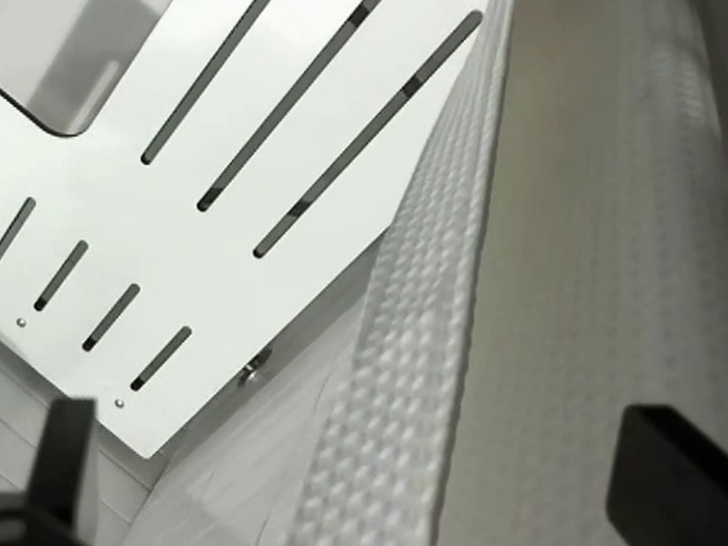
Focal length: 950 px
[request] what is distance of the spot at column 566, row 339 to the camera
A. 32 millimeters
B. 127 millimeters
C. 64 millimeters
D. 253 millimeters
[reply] D. 253 millimeters
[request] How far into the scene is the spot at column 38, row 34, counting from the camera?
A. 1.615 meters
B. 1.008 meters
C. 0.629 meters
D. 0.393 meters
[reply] A. 1.615 meters
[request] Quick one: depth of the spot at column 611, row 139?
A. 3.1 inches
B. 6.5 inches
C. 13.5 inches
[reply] C. 13.5 inches
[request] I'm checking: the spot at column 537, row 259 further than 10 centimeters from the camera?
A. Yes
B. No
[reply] A. Yes
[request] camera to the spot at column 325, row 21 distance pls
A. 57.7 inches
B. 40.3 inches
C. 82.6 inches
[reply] B. 40.3 inches
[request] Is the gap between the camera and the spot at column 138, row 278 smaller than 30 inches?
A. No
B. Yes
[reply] A. No
